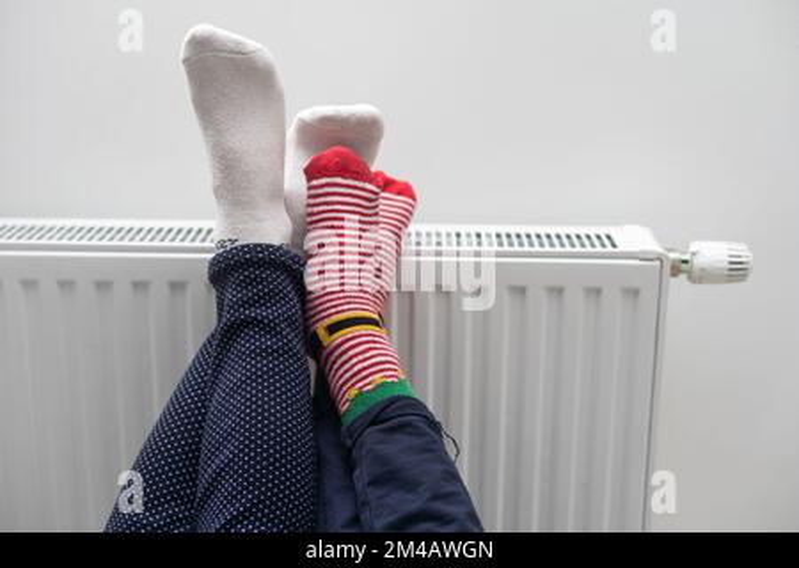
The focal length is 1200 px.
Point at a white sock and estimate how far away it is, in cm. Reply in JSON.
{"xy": [240, 134], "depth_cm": 122.5}
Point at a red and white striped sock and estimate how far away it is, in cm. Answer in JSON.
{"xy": [352, 276], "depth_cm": 124.4}
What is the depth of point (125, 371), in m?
1.34
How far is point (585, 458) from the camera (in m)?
1.35
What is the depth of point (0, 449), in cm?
137.2
